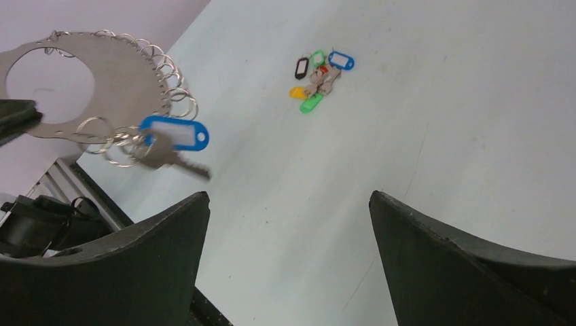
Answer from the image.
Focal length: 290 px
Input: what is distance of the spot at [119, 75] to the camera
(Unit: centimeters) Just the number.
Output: 22
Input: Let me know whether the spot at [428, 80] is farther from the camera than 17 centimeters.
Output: yep
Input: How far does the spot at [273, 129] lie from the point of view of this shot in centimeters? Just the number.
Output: 49
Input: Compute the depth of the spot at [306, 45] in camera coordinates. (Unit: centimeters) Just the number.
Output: 55
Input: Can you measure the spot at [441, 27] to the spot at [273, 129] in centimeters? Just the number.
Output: 31
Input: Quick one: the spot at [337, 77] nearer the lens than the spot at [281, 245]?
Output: nope
